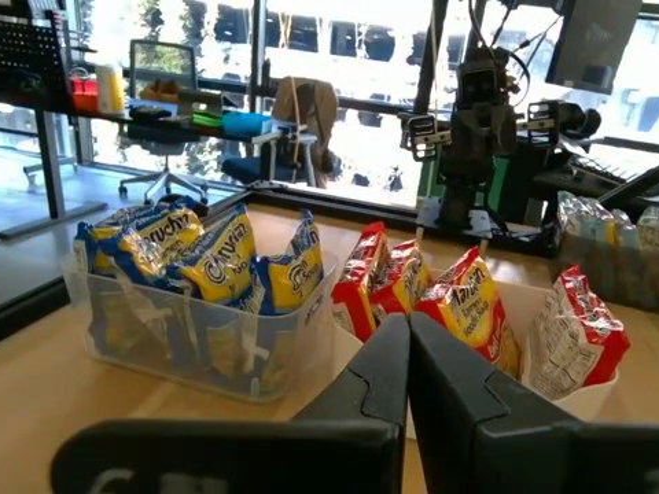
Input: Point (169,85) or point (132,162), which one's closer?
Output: Between point (132,162) and point (169,85), the one more in the foreground is point (169,85).
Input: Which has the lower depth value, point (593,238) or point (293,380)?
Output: Looking at point (593,238) and point (293,380), the camera sits closer to point (293,380).
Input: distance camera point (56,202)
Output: In camera coordinates, point (56,202) has a depth of 2.96 m.
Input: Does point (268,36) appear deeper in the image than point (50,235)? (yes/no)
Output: Yes
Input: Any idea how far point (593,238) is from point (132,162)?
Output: Going straight from point (593,238) to point (132,162) covers 4.00 m.
